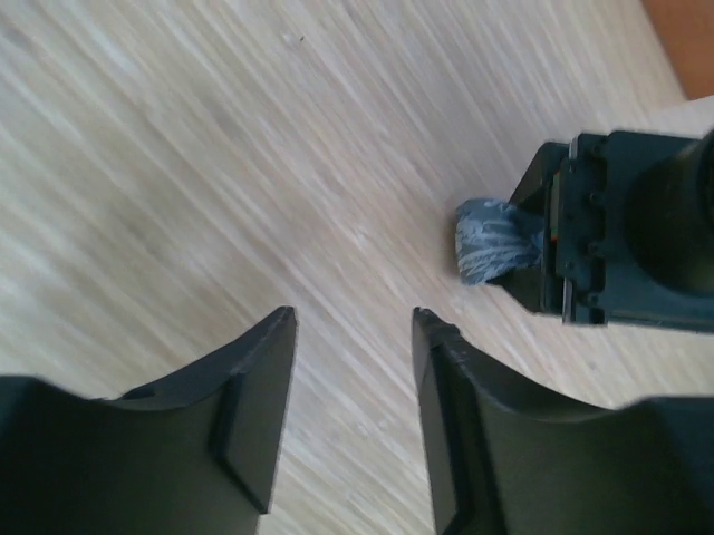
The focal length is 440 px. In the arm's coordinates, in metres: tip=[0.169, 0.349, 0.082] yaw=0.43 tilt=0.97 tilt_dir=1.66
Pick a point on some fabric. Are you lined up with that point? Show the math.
Fabric: pixel (499, 236)
Going straight down, the gripper lands at: (289, 305)
Gap right in the picture ≈ 0.099 m
Gap up in the picture ≈ 0.035 m
Picture right, in the arm's axes = (cos(yaw), sin(yaw)) = (cos(0.43), sin(0.43)) = (0.909, 0.417)
Picture up, in the arm's axes = (-sin(yaw), cos(yaw)) = (-0.417, 0.909)
Move = gap right × picture right + gap up × picture up = 0.099 × (0.909, 0.417) + 0.035 × (-0.417, 0.909) = (0.075, 0.073) m
New position = tip + move = (0.169, 0.349) + (0.075, 0.073) = (0.244, 0.422) m
Length of the move = √(0.075² + 0.073²) = 0.105 m
Lined up (within 0.02 m)? 0.105 ≥ 0.02, so no
